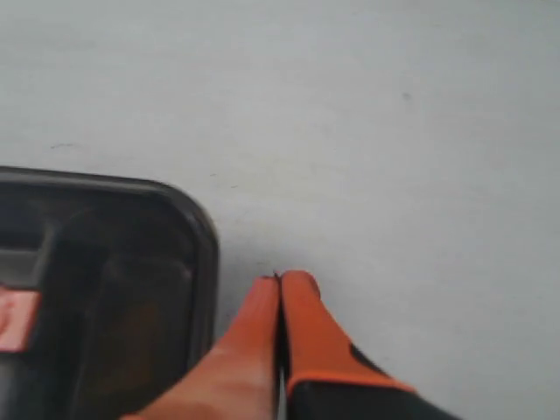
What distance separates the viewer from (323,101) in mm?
372

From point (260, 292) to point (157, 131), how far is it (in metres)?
0.261

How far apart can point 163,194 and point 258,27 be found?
9.77 inches

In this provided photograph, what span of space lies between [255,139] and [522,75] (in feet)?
0.878

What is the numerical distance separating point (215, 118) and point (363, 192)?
0.133 m

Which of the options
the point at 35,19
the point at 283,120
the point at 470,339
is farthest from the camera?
the point at 35,19

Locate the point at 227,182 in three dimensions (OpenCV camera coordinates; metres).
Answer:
(-0.038, -0.007, 0.318)

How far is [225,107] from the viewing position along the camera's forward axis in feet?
1.178

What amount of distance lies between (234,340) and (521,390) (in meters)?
0.245

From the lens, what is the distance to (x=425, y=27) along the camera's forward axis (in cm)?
44.1

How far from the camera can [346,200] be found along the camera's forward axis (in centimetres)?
31.9

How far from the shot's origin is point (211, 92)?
367 millimetres

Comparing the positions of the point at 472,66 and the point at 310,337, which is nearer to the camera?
the point at 310,337

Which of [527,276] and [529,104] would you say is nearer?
[527,276]

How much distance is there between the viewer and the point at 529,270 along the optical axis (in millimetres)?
299

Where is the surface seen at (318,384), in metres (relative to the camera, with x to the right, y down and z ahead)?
(0.006, 0.030, 0.068)

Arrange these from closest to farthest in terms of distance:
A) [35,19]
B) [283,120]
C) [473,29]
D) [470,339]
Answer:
[470,339] < [283,120] < [35,19] < [473,29]

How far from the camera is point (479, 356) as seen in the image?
264mm

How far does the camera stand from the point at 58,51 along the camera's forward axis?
37.7 centimetres

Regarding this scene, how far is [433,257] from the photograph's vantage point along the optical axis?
299mm

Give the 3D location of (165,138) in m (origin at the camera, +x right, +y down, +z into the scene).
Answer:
(-0.088, -0.042, 0.335)

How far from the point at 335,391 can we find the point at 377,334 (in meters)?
0.215
